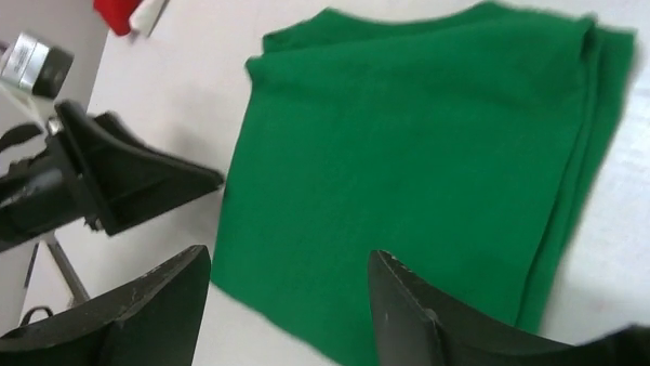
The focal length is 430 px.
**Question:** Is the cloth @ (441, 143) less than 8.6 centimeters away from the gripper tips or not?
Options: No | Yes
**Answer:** No

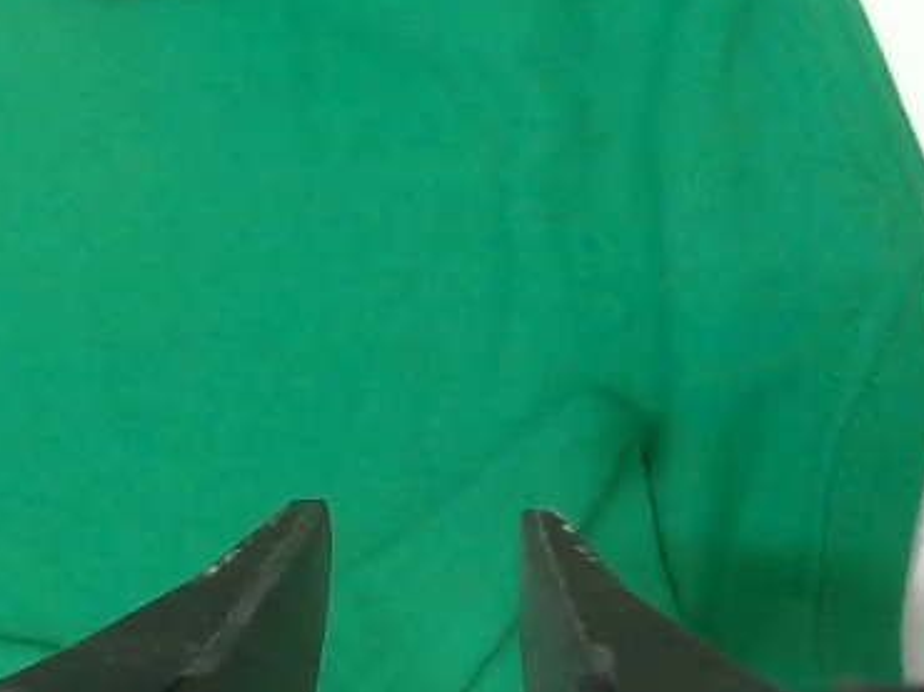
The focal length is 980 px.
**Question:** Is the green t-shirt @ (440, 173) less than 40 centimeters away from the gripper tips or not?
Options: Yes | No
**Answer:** Yes

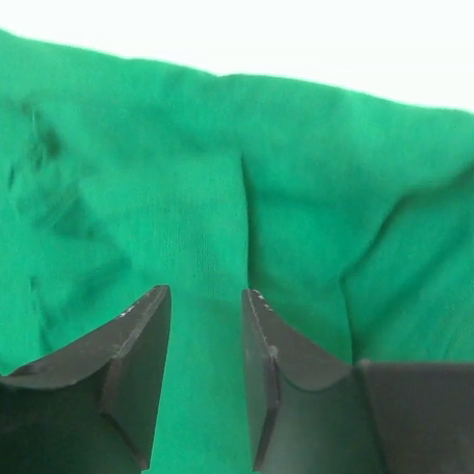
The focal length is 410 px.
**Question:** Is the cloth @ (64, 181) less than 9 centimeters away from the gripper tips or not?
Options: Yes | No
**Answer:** No

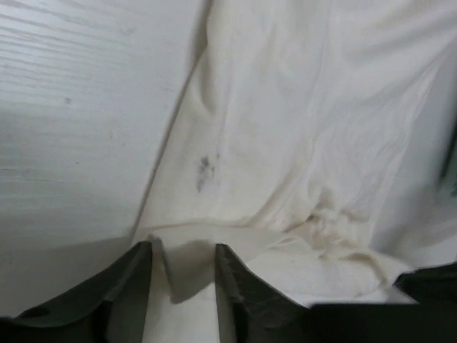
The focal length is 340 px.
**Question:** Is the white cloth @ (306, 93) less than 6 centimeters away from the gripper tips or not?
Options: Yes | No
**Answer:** No

